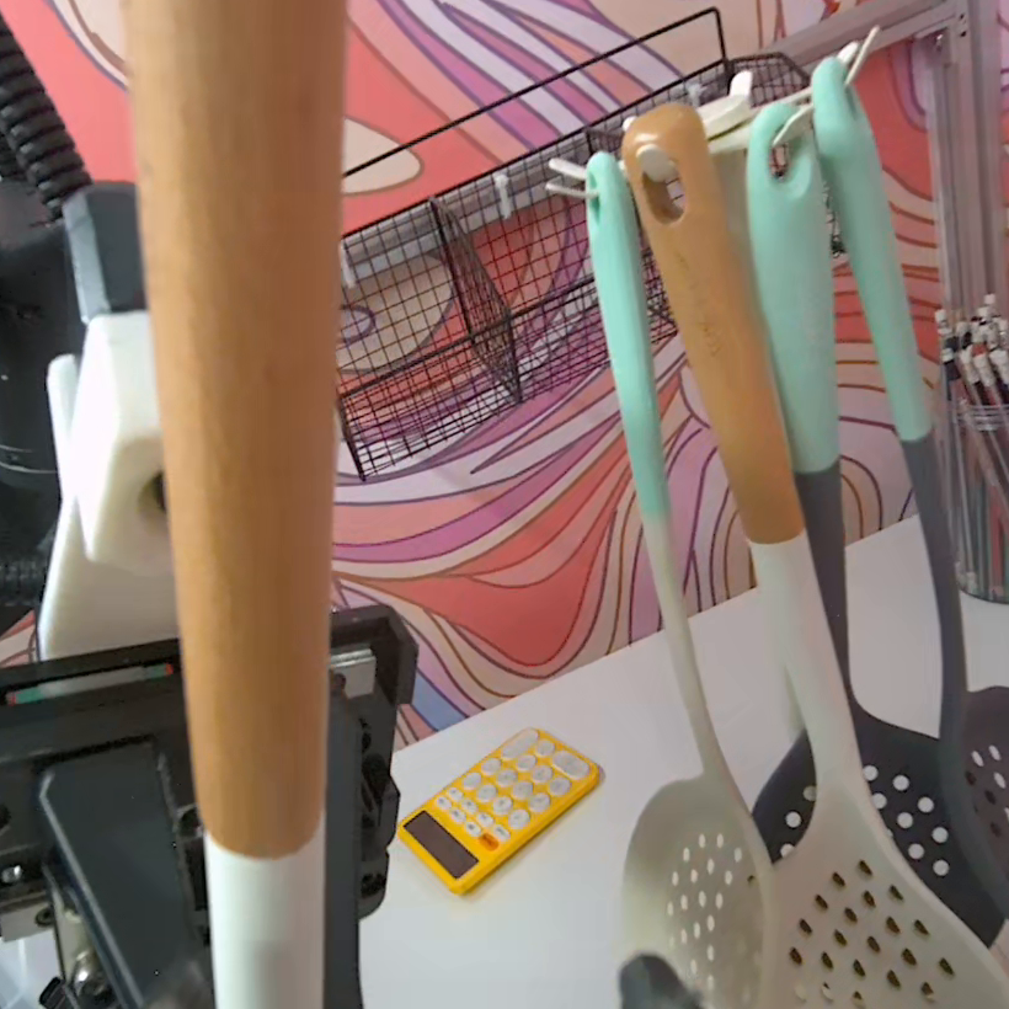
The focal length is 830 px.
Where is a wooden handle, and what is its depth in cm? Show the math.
Location: (715, 313)
Edges: (652, 112), (789, 540)
Size in pixels = √((789 − 652)² + (540 − 112)²) = 449 px
Real size ≈ 12.6 cm
Depth = focal length × real size / size in pixels = 830 × 12.6 / 449 = 23.3 cm
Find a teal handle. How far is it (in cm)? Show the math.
Location: (781, 201)
Edges: (773, 105), (817, 472)
Size in pixels = √((817 − 773)² + (472 − 105)²) = 370 px
Real size ≈ 10.1 cm
Depth = focal length × real size / size in pixels = 830 × 10.1 / 370 = 22.7 cm
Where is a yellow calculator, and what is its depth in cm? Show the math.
Location: (494, 810)
Edges: (426, 864), (571, 748)
Size in pixels = √((571 − 426)² + (864 − 748)²) = 186 px
Real size ≈ 13.8 cm
Depth = focal length × real size / size in pixels = 830 × 13.8 / 186 = 61.6 cm
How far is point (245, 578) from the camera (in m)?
0.08
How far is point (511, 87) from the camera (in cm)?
60.7
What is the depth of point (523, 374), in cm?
68.8
